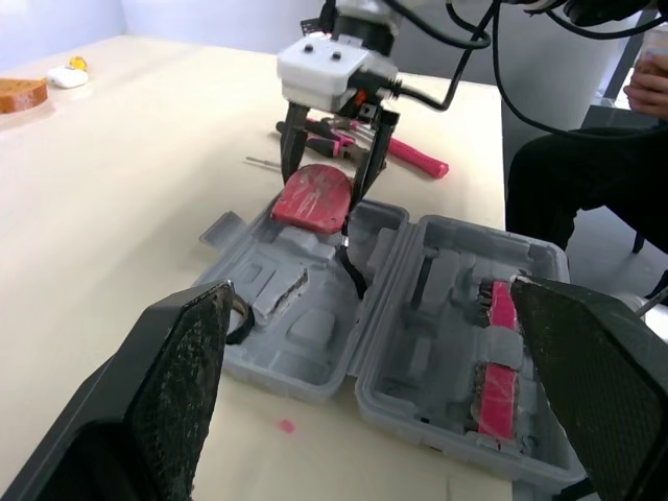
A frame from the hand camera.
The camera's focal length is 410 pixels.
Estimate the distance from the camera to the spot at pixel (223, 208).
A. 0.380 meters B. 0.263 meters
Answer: A
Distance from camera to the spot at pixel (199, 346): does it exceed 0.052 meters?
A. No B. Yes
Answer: B
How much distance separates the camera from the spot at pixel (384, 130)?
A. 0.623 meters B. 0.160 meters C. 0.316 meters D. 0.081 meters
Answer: C
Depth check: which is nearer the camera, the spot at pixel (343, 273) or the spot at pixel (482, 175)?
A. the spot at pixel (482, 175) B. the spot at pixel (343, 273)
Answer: B
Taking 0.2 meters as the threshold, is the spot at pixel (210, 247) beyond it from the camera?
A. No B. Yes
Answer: B
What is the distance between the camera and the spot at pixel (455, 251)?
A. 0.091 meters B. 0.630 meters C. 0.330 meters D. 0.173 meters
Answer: C
